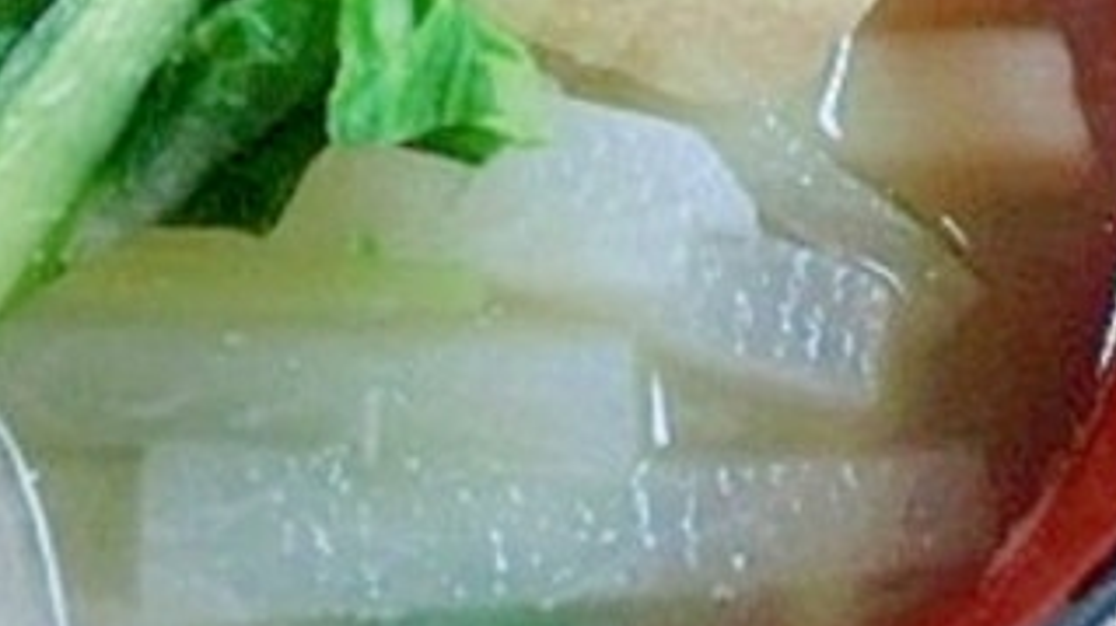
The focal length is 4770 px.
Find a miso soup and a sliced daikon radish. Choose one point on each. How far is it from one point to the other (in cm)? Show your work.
Miso soup: pixel (316, 316), depth: about 25.4 cm
Sliced daikon radish: pixel (530, 533), depth: about 25.4 cm
Gap across the image: about 1.6 cm
Depth gap = 25.4 - 25.4 = 0.0 cm
Total distance = sqrt(gap across the image^2 + depth gap^2) = sqrt(1.6^2 + 0.0^2) = 1.6 cm
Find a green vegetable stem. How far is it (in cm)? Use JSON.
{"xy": [99, 96], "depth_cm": 24.5}
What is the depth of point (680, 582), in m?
0.256
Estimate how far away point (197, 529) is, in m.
0.252
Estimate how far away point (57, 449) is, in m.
0.254
